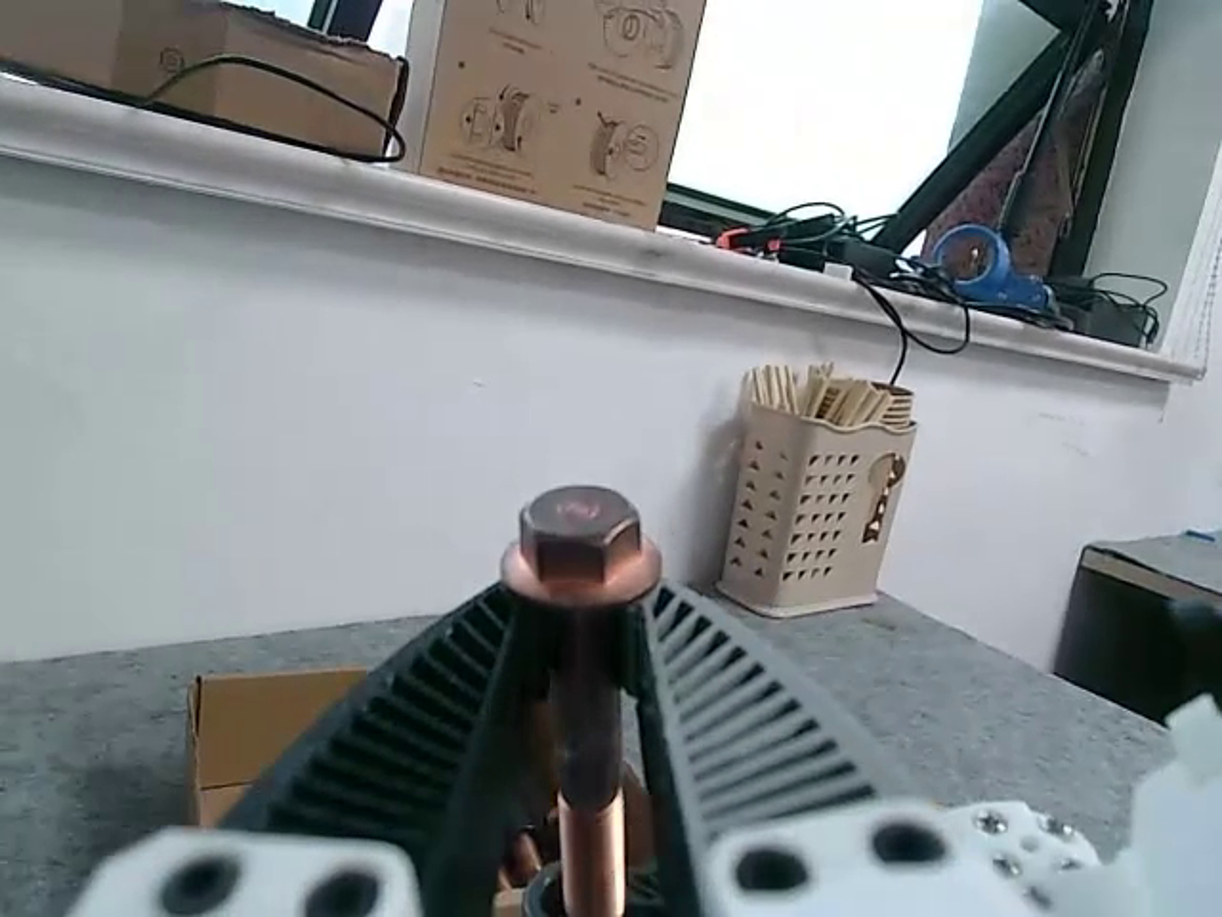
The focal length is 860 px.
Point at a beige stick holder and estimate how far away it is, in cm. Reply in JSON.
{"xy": [818, 490], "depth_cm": 64.6}
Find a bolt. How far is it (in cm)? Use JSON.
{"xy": [579, 543], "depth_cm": 11.3}
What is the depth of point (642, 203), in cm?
59.6
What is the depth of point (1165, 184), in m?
1.050
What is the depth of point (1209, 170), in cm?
101.1
